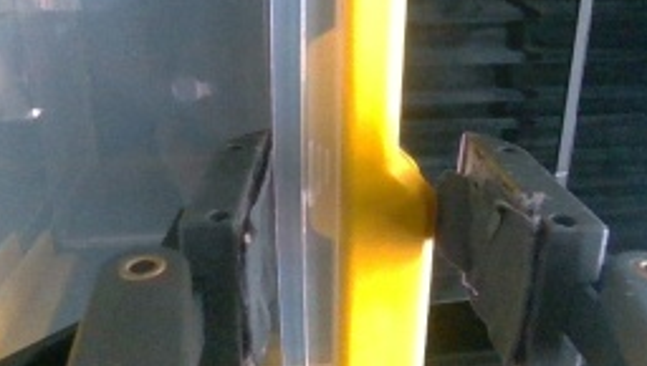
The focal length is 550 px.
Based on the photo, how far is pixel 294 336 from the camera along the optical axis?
100mm

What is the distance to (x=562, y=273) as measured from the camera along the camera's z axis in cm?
7.3

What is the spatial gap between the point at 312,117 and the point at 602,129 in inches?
101.47

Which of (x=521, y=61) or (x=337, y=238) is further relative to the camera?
(x=521, y=61)

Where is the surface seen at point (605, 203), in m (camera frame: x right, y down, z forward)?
(1.262, 0.088, 2.498)

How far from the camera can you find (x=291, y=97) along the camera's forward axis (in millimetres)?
79

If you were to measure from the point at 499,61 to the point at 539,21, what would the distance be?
8.58 inches

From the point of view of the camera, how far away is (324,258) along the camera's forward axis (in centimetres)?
9.2

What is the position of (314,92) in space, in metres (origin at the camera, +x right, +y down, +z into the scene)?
(-0.001, -0.013, 0.080)

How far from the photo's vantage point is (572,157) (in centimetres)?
238.4

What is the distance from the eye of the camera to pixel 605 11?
2.164 m

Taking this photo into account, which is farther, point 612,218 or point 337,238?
point 612,218

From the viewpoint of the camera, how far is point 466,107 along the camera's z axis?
2.228 metres

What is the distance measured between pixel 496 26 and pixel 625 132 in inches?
30.54

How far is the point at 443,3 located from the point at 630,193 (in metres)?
1.249

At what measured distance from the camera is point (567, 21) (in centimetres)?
215.2

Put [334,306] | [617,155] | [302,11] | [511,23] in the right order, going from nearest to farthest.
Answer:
[302,11], [334,306], [511,23], [617,155]

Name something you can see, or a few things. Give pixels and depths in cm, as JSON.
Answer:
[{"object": "yellow side post", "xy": [380, 74], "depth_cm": 7.9}]
